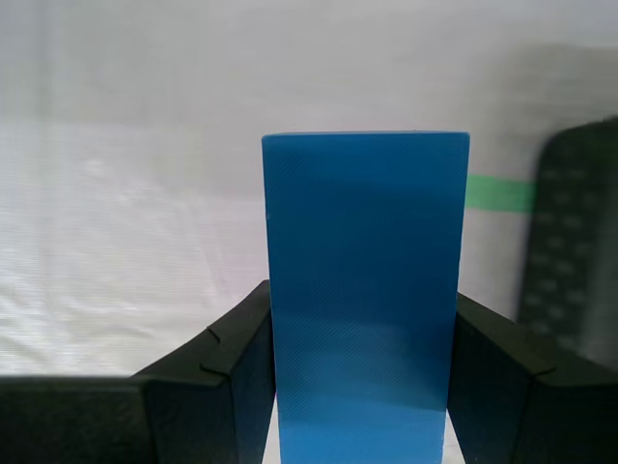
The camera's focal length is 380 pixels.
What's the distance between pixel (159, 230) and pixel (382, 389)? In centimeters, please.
15
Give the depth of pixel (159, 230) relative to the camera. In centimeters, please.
20
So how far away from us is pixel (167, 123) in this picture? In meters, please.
0.19
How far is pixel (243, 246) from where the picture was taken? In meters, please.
0.20
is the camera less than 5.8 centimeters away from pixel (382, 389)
Nope
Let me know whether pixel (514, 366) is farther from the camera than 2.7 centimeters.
Yep
